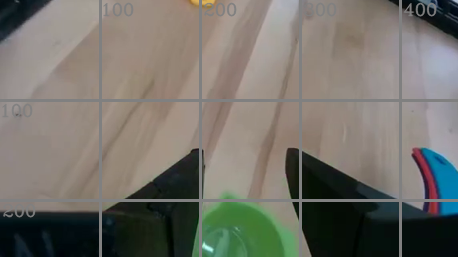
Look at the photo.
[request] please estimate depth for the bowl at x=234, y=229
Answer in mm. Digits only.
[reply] 184
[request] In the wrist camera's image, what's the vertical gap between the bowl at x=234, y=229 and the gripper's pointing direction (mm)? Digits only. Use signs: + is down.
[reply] 86
